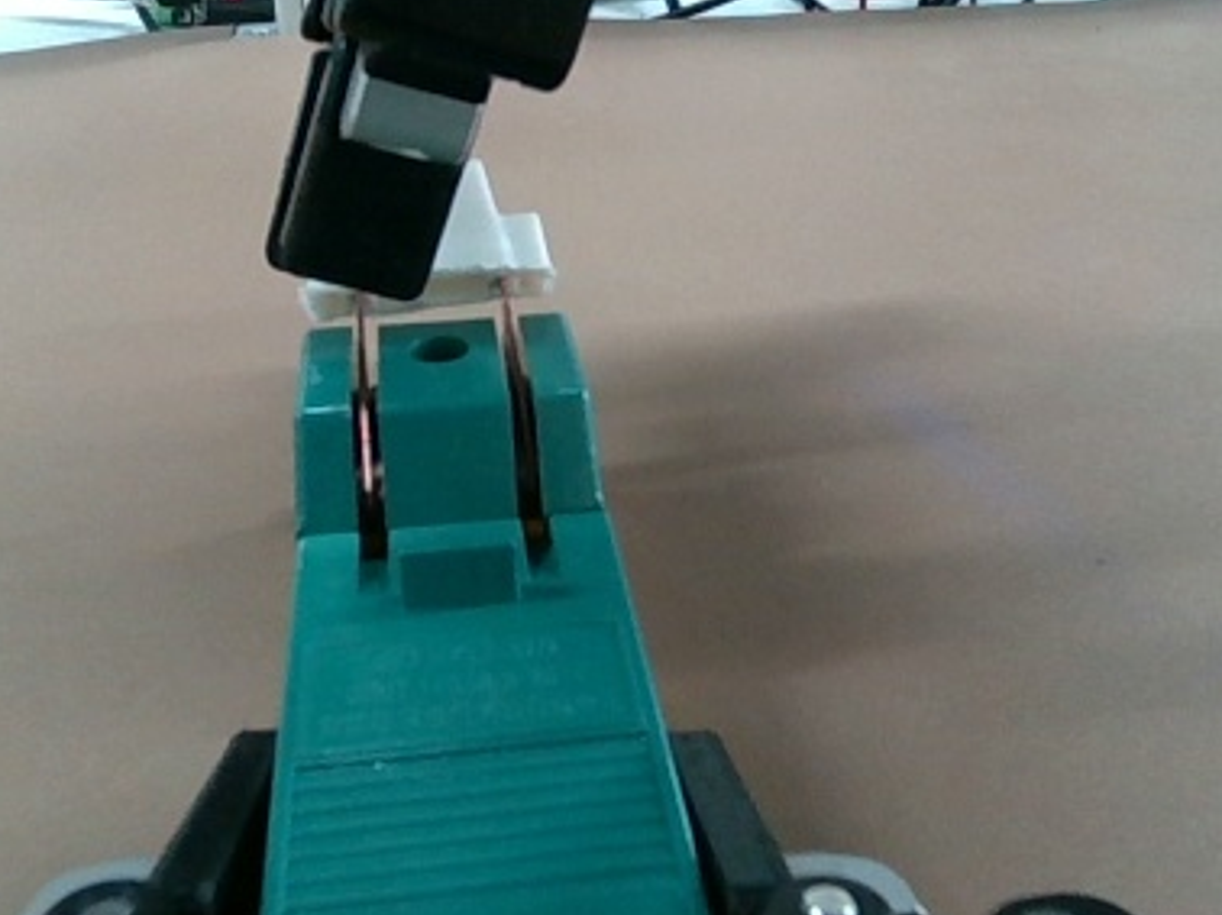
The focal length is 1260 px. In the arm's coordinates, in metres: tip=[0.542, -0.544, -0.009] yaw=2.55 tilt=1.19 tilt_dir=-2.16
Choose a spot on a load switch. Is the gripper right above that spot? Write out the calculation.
Load switch: pixel (460, 680)
Going straight down, the gripper lands at: (484, 797)
Offset right in the image ≈ -0.001 m
Offset up in the image ≈ -0.011 m, ignoring height (the point only appears above the landing spot because of the viewpoint)
Image right, in the arm's axes = (cos(yaw), sin(yaw)) = (cos(2.55), sin(2.55)) = (-0.830, 0.558)
Image up, in the arm's axes = (-sin(yaw), cos(yaw)) = (-0.558, -0.830)
Move = offset right × image right + offset up × image up = -0.001 × (-0.830, 0.558) + (-0.011) × (-0.558, -0.830) = (0.007, 0.009) m
New position = tip + move = (0.542, -0.544) + (0.007, 0.009) = (0.549, -0.535) m
Length of the move = √(0.007² + 0.009²) = 0.011 m
Lined up (within 0.02 m)? 0.011 < 0.02, so yes
